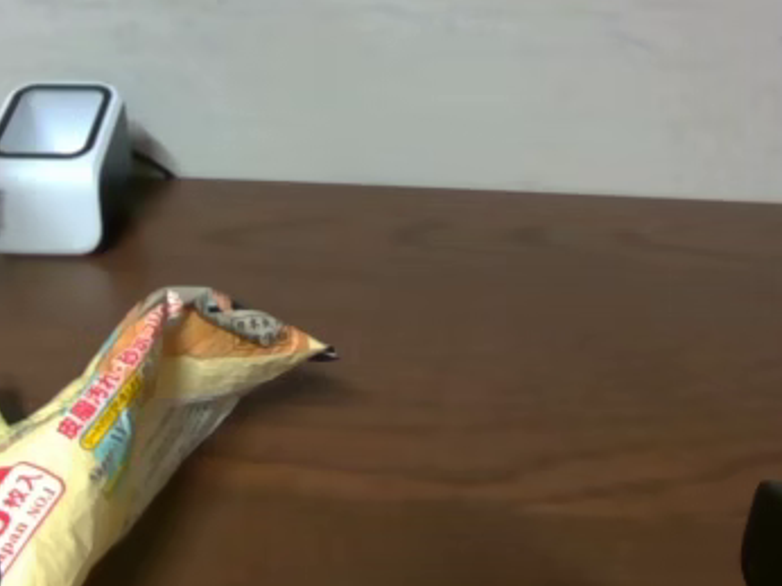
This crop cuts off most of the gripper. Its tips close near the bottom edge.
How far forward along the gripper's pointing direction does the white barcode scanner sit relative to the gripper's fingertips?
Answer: 39 cm.
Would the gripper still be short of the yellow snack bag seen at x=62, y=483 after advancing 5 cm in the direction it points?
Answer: Yes.
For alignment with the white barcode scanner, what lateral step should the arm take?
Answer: Left: 20 cm.
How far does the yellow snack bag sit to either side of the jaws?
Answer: Left: 9 cm.
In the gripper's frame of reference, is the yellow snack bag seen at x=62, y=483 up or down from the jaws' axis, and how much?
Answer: Down: 8 cm.
